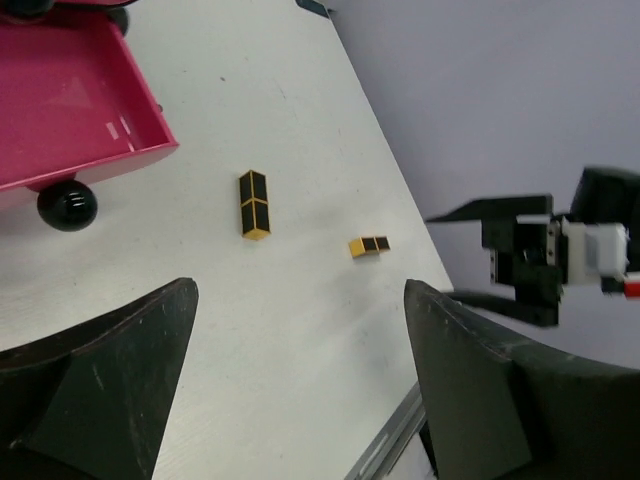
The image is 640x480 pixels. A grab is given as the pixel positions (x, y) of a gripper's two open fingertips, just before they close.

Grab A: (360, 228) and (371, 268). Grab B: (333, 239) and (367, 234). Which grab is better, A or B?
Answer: A

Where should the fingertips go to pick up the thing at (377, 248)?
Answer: [[362, 234], [370, 261]]

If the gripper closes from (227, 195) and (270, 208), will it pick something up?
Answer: Yes

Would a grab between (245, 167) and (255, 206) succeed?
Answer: No

